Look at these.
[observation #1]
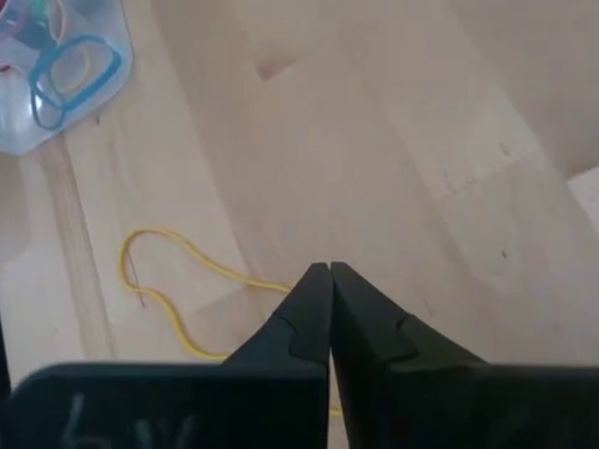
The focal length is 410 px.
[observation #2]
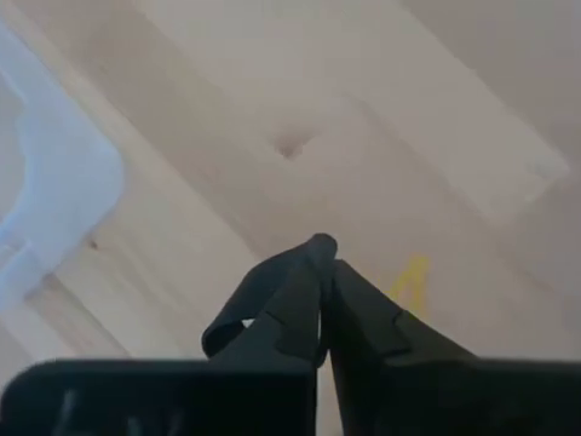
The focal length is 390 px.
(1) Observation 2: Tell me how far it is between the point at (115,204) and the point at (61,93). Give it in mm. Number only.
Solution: 69
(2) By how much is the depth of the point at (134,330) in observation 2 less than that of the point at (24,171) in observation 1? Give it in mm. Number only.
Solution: 60
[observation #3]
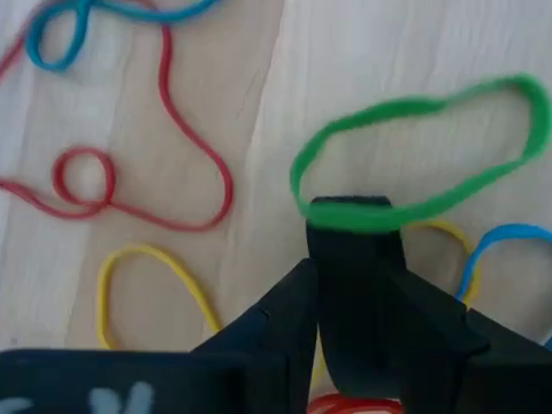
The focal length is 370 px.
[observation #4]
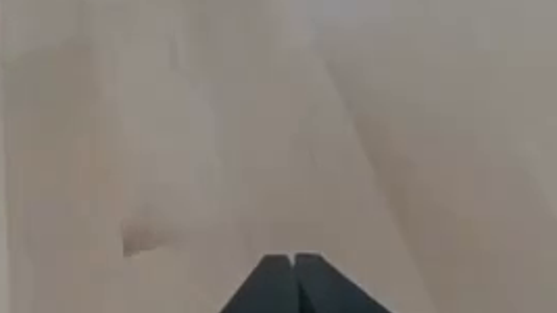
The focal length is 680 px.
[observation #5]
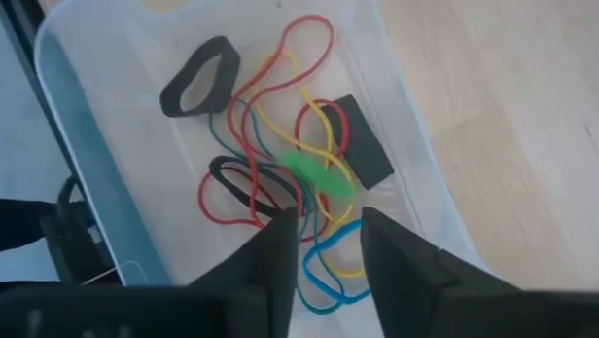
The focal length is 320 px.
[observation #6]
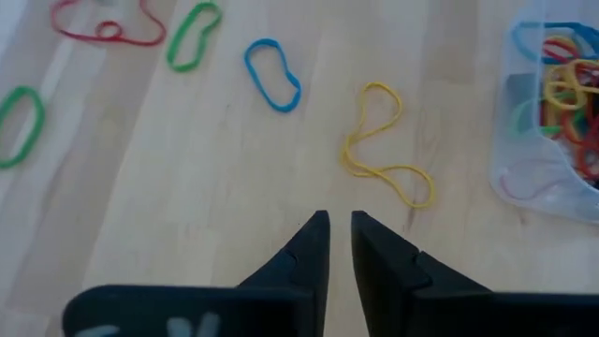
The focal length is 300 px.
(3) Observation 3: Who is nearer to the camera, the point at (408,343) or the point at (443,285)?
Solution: point at (408,343)
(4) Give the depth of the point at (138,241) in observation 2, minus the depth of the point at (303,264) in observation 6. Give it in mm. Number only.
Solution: 149
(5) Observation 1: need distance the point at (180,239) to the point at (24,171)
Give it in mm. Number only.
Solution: 148
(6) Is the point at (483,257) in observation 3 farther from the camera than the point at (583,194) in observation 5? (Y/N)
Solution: N
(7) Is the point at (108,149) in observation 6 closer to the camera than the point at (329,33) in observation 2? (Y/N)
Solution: N
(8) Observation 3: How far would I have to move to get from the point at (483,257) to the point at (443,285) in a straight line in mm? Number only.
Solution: 14
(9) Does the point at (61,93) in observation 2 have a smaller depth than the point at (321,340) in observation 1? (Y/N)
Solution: N
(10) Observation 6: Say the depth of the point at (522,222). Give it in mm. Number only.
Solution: 234
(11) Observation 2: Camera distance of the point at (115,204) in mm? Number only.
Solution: 215
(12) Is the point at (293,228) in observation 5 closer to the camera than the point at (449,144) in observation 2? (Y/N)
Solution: Y
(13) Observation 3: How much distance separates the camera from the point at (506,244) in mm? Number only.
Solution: 98
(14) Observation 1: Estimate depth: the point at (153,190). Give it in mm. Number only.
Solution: 233
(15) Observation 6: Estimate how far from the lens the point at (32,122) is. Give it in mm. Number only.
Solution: 253
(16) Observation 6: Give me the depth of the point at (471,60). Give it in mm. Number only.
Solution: 269
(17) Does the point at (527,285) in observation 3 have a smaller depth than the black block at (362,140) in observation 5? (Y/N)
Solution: Y
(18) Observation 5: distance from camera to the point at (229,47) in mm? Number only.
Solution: 187
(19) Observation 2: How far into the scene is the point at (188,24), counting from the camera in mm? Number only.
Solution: 206
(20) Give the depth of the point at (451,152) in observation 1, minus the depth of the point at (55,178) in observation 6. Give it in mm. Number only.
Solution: -64
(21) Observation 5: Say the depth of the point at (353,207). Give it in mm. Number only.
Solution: 192
